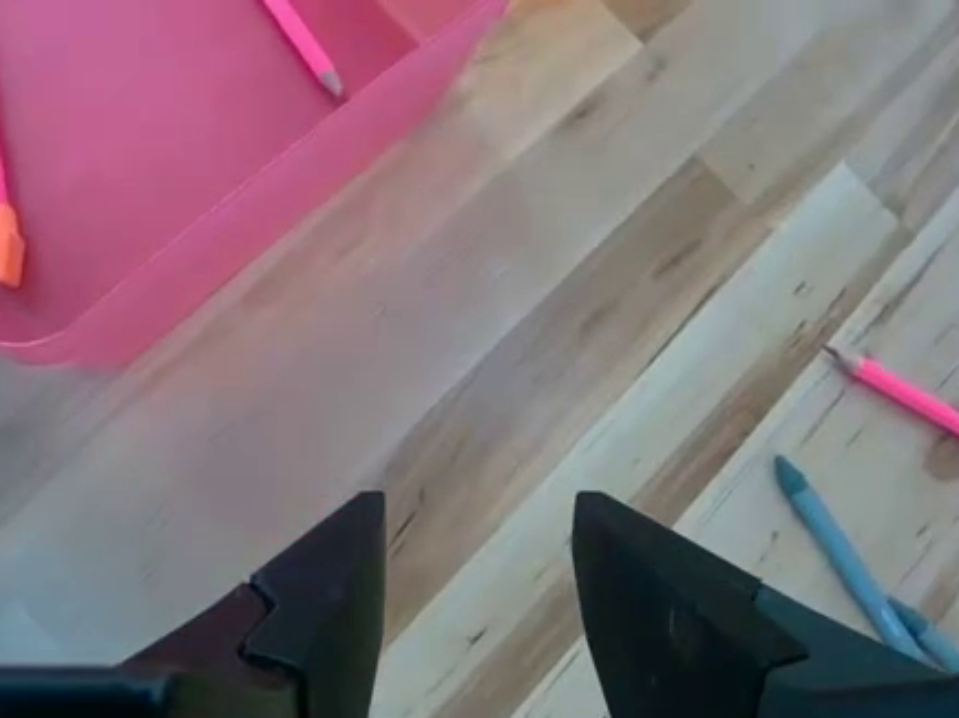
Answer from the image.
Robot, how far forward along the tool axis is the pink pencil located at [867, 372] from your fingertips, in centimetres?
16.0 cm
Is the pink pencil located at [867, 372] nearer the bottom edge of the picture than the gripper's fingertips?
no
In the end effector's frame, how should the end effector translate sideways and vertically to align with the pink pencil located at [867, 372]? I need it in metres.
right by 0.155 m and down by 0.025 m
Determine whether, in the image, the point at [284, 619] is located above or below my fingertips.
below
